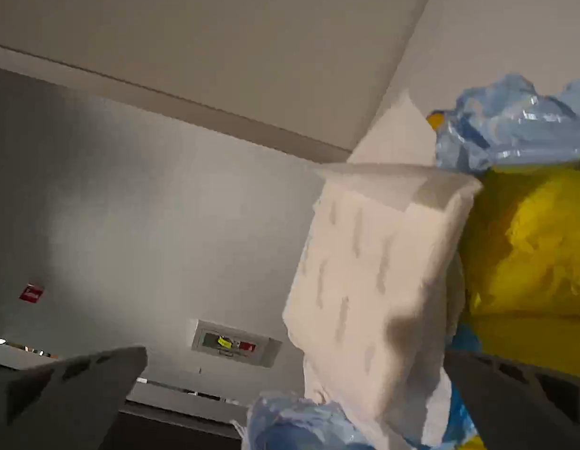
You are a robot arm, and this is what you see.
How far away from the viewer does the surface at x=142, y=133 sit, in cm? about 245.3 cm
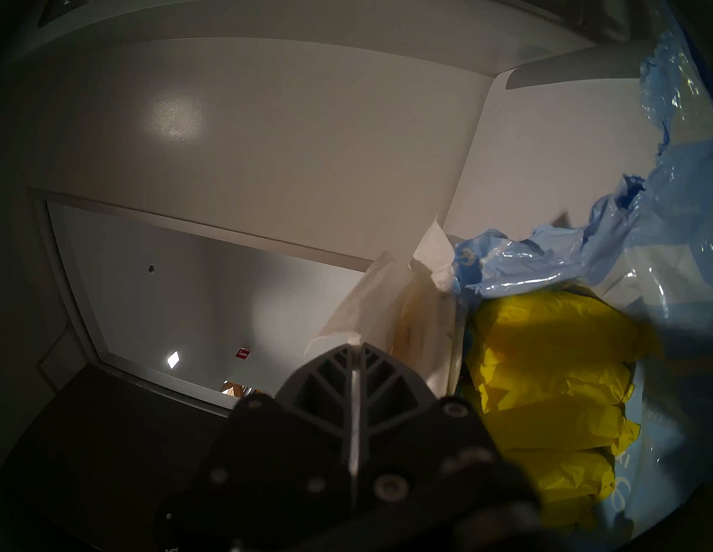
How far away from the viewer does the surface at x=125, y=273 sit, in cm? about 173.8 cm
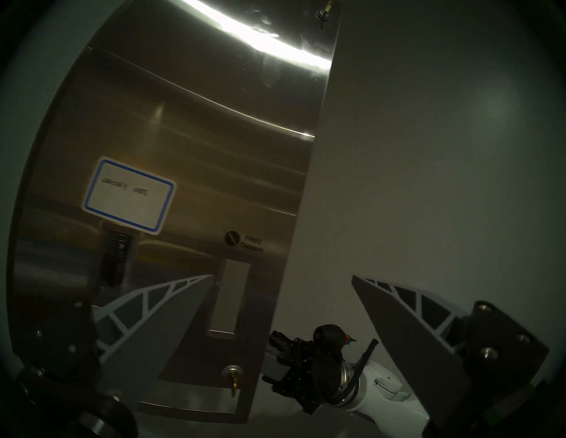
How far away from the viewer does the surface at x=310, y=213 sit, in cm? about 60.6 cm
